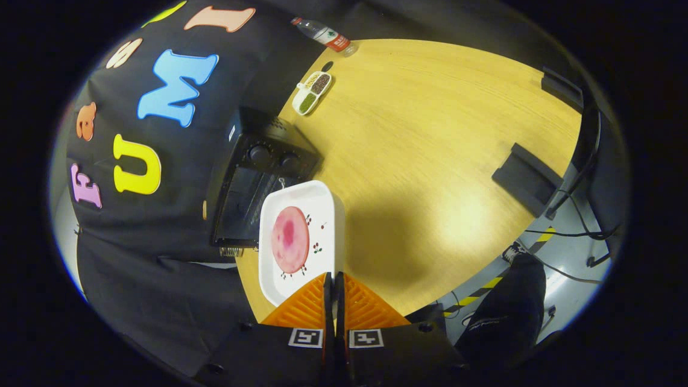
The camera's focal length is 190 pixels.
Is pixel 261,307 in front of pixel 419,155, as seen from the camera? no
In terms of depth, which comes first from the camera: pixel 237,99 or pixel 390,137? pixel 390,137
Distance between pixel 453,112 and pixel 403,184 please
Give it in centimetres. around 14.5 cm
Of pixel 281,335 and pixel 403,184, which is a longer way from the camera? pixel 403,184
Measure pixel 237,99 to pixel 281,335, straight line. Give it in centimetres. around 80.3 cm
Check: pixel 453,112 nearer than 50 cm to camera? yes
